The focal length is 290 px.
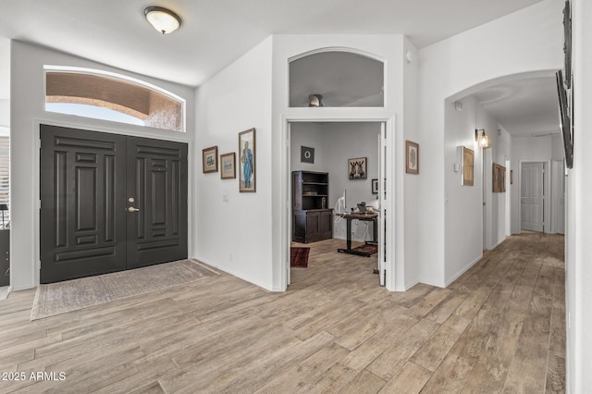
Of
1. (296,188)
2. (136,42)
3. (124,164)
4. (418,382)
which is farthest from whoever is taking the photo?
(296,188)

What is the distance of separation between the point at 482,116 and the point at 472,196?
5.76 ft

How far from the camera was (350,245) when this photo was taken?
18.6 ft

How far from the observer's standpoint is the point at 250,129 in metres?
3.78

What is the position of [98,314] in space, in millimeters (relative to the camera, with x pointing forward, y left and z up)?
(2830, 1908, -1139)

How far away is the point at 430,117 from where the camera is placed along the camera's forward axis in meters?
3.69

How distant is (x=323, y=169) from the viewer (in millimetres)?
7656

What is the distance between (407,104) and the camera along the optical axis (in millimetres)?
3520

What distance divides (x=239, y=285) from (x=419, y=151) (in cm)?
287

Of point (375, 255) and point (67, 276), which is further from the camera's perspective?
point (375, 255)

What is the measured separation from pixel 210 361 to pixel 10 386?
119 centimetres

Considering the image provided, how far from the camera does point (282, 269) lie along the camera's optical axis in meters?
3.46

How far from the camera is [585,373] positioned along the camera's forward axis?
0.84m

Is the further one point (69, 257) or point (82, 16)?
point (69, 257)

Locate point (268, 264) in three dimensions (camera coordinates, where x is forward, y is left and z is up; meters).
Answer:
(3.53, 0.33, -0.82)

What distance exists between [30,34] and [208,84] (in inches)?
83.5

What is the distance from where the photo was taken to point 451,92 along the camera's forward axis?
349 centimetres

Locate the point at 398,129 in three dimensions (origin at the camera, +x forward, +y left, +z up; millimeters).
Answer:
(3447, -1203, 789)

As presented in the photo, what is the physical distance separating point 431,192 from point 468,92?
127 cm

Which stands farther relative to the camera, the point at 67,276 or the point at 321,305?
the point at 67,276

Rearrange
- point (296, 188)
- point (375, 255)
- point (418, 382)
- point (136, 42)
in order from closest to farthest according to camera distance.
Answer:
1. point (418, 382)
2. point (136, 42)
3. point (375, 255)
4. point (296, 188)

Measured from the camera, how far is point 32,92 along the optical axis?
362 centimetres

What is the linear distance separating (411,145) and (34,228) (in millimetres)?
4771
